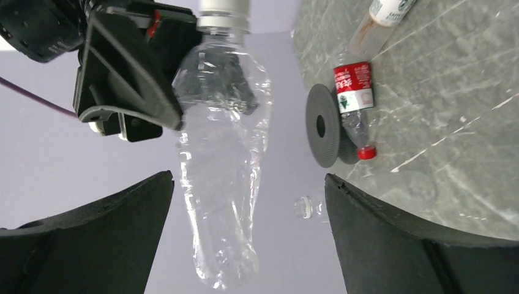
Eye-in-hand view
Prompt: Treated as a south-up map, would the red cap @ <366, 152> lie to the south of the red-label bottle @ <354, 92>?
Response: no

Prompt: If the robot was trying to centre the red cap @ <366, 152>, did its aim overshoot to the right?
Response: no

